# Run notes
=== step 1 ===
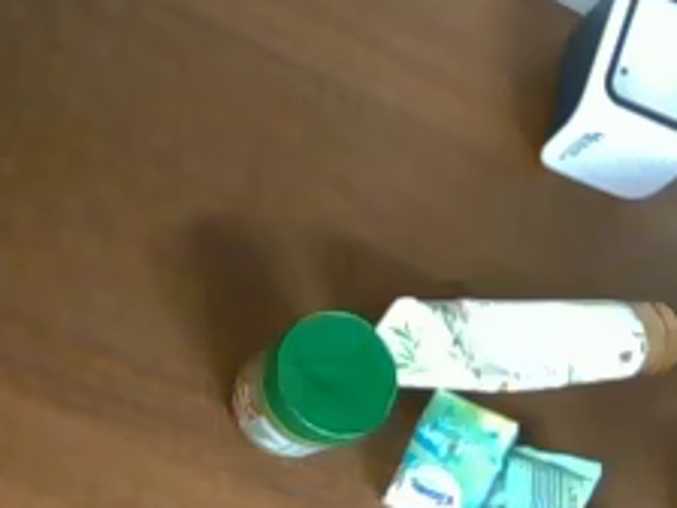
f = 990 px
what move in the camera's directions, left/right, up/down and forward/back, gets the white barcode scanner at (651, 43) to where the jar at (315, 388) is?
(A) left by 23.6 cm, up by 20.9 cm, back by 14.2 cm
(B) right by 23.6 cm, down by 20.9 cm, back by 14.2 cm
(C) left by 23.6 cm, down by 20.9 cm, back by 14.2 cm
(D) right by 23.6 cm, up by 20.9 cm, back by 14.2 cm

(C)

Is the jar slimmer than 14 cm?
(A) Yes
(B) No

(A)

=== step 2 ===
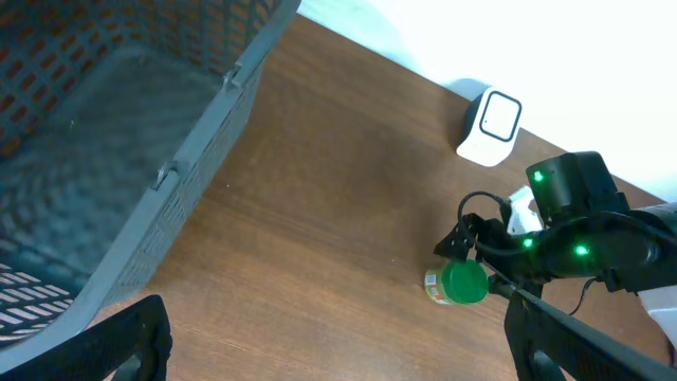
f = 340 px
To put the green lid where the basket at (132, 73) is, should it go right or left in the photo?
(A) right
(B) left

(B)

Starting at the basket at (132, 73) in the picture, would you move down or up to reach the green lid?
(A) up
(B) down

(B)

